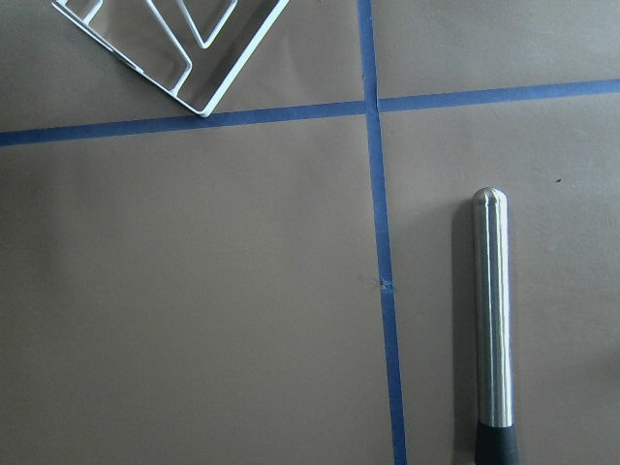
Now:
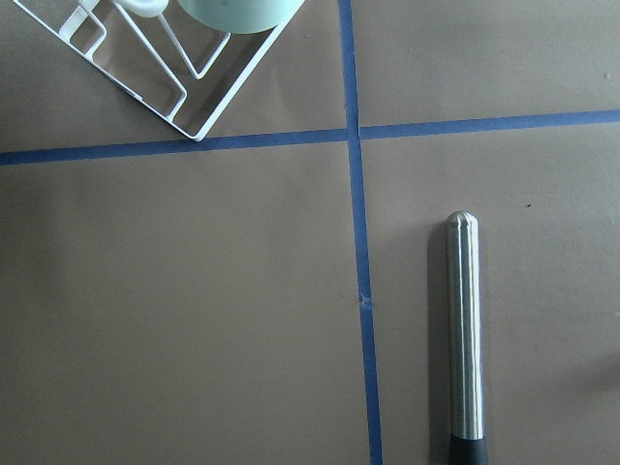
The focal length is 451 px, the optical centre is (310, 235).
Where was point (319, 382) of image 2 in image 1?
[339, 370]
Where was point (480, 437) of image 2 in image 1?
[509, 424]
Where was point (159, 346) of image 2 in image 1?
[169, 336]
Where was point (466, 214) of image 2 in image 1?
[494, 191]
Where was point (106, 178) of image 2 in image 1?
[107, 159]
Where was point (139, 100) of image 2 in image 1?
[141, 72]
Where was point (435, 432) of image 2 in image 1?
[461, 420]
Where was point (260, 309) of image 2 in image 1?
[275, 295]
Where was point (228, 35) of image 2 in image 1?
[234, 1]
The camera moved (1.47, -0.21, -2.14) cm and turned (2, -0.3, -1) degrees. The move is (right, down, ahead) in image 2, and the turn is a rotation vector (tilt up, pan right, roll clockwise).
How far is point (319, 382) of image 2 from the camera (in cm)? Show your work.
Same point in image 1: (339, 370)
Lens distortion: small
With the camera's turn undone = (339, 370) rotated by (-2, 0.3, 1) degrees = (339, 388)
Shift in x = 339 − 319 = 20 px
Pixels from centre = 339 − 310 = 29 px
Depth = (focal length × move right − pixels from centre × move ahead) / shift = (451 × 1.47 − 29 × (-2.14)) / 20 = (662.97 − (-62.06)) / 20 = 725.03 / 20 = 36.3 cm
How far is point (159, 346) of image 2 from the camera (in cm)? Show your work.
Same point in image 1: (169, 336)
Lens distortion: small
With the camera's turn undone = (169, 336) rotated by (-2, 0.3, 1) degrees = (169, 350)
Shift in x = 169 − 159 = 10 px
Pixels from centre = 169 − 310 = -141 px
Depth = (focal length × move right − pixels from centre × move ahead) / shift = (451 × 1.47 − (-141) × (-2.14)) / 10 = (662.97 − 301.74) / 10 = 361.23 / 10 = 36.1 cm
